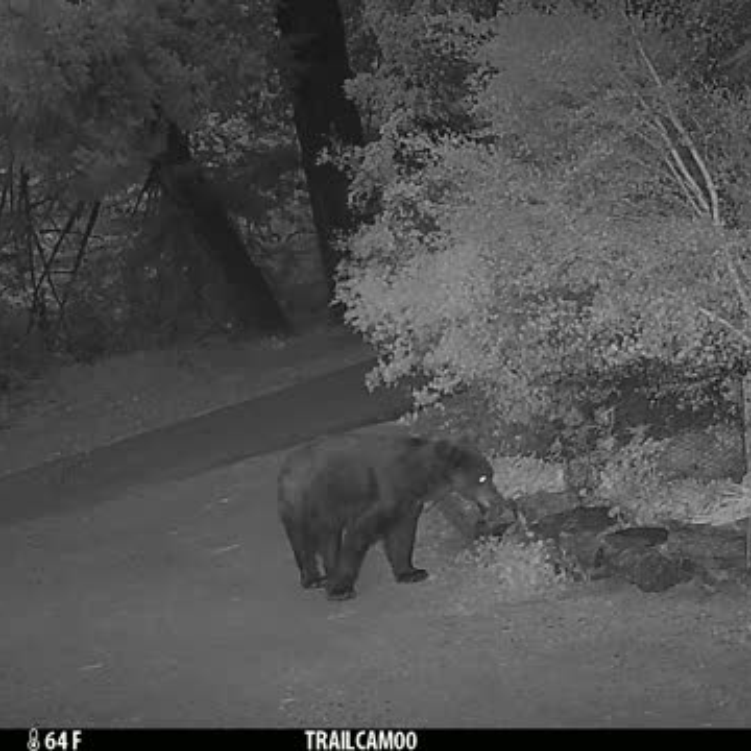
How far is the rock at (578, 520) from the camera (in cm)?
715.2
